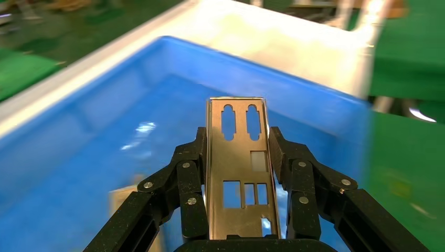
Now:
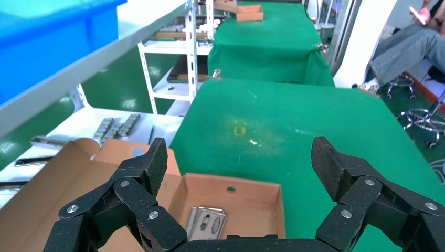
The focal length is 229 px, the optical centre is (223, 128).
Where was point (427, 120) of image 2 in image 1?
out of view
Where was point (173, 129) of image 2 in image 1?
hidden
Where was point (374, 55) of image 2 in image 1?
out of view
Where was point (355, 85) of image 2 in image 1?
out of view
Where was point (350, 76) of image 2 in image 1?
out of view
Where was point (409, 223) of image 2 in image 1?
on the gripper
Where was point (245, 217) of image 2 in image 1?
out of view
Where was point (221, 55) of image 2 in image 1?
hidden
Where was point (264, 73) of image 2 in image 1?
[402, 87]
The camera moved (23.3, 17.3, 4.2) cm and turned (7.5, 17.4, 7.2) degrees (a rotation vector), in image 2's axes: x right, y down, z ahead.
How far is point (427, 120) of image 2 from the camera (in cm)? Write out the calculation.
Match in image 1: out of view, so can't triangulate
Depth ≈ 181.8 cm
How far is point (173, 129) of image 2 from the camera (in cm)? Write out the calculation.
Match in image 1: hidden, so can't triangulate
Depth ≈ 77.4 cm
